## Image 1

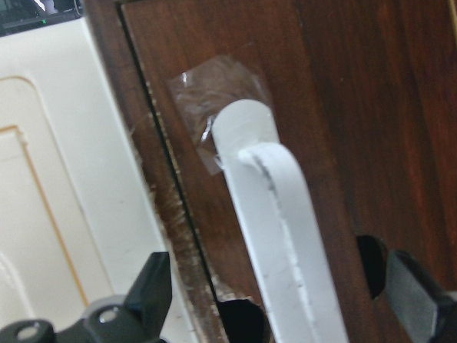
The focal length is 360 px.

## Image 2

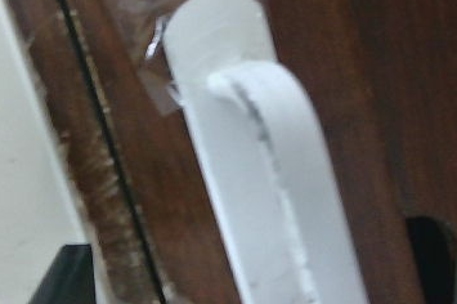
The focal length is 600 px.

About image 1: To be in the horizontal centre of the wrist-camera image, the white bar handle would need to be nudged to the left.
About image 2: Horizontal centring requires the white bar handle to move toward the left.
